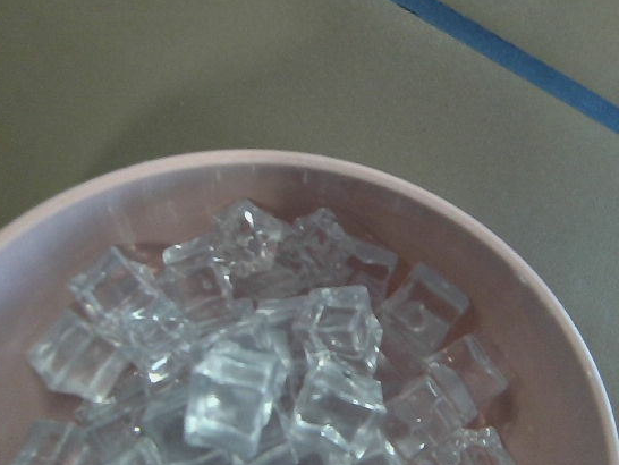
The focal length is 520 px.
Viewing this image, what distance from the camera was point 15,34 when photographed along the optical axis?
0.253 m

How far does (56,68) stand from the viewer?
25.4 centimetres

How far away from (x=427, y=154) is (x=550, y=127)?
6.4 cm

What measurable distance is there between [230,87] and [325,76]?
0.047 meters

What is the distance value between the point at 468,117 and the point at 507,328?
0.365 feet

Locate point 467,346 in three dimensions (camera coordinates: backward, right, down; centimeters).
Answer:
(-21.2, 6.5, 4.7)

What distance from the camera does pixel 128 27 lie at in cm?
25.5

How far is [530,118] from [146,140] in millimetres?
189

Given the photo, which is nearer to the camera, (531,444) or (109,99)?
(531,444)

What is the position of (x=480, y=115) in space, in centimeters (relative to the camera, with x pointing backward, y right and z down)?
(-26.0, 8.5, -5.9)

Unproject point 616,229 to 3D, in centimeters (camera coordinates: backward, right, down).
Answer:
(-26.3, 15.8, -0.2)

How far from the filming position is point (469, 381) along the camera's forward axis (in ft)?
0.691

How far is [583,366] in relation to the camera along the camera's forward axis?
0.172 metres

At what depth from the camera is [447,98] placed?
259 mm

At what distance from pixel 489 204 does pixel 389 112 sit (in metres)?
0.068

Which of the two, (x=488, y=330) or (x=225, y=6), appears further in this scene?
(x=225, y=6)

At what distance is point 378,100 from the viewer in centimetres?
25.8

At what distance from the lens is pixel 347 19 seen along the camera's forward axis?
0.843ft

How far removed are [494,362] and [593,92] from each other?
150mm

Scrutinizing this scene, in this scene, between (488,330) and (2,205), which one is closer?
(488,330)

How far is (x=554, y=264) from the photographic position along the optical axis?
26.3 cm
